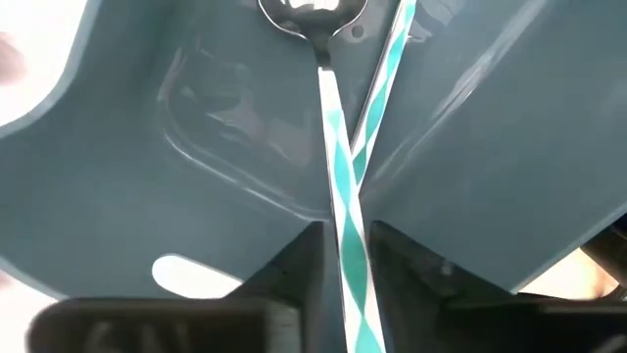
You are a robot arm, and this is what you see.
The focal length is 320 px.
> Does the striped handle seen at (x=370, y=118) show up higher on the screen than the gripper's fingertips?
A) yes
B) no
A
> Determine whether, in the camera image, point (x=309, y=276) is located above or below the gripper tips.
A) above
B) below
B
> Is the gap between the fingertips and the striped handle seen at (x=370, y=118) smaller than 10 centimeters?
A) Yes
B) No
A
